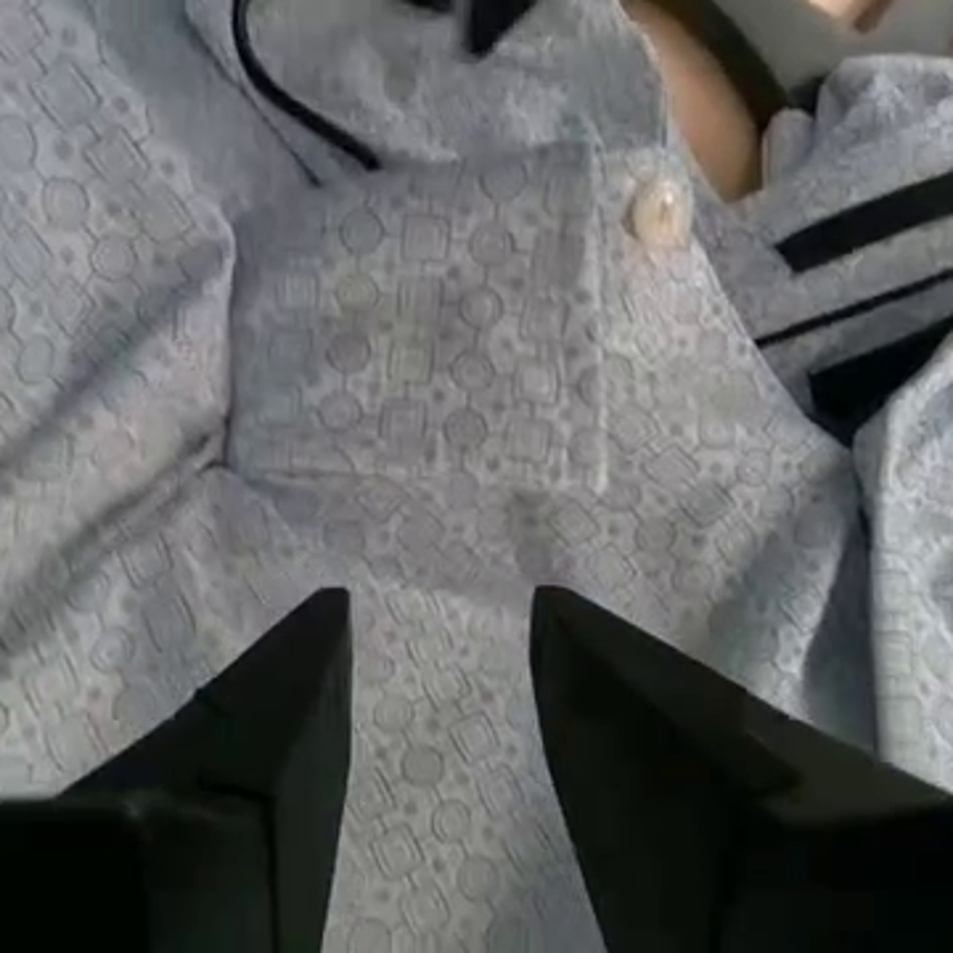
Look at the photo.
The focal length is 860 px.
Viewed through the wrist-mounted camera, the black fabric near (943,197) is displaced vertically from the gripper's boresight by 51 mm up.
For the fingers to line up with the black fabric near (943,197), the hand should shift 125 mm to the right.
The along-axis distance from the fingertips to the black fabric near (943,197) works out to 116 mm.
